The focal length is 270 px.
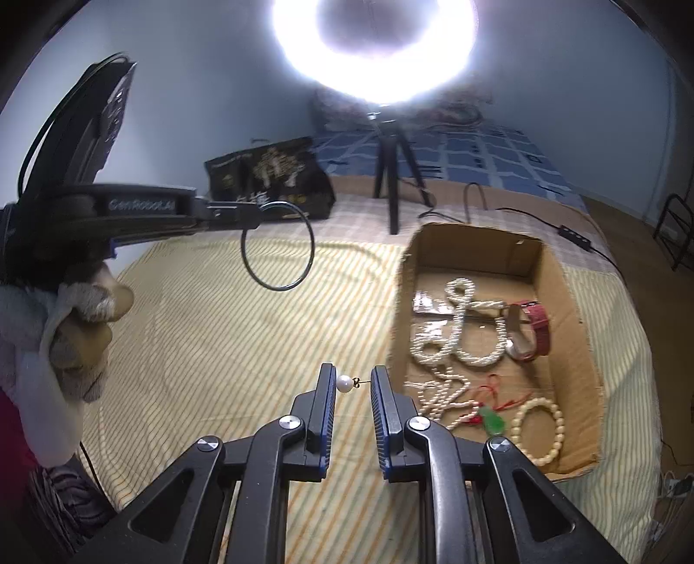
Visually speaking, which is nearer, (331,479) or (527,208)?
(331,479)

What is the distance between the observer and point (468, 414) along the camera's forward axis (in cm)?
19.4

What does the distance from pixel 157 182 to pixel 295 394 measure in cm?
61.8

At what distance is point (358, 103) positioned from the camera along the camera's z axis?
90.1cm

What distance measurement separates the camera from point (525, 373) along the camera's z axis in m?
0.213

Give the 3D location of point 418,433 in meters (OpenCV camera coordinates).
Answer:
(0.021, 0.039, 0.071)

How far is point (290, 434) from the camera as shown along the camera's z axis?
2.76 inches

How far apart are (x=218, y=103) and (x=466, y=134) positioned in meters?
0.933

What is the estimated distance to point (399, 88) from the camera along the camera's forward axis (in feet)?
0.905

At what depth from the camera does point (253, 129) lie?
0.732m

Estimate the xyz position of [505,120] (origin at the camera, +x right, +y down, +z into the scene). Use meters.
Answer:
(0.894, -1.041, 1.071)

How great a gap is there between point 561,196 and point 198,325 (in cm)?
81.5

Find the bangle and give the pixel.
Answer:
(278,245)

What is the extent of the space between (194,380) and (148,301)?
22.4 centimetres

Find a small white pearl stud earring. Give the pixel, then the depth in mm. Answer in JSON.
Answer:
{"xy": [345, 384], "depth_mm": 126}

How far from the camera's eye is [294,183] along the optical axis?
41.8 cm

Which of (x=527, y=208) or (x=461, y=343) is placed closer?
(x=461, y=343)

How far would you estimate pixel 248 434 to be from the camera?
21.9cm

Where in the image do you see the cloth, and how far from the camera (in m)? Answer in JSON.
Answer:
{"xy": [239, 347], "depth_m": 0.289}

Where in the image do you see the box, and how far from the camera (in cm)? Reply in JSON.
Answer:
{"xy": [568, 304], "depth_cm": 19.8}

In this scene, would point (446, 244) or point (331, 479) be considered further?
point (446, 244)
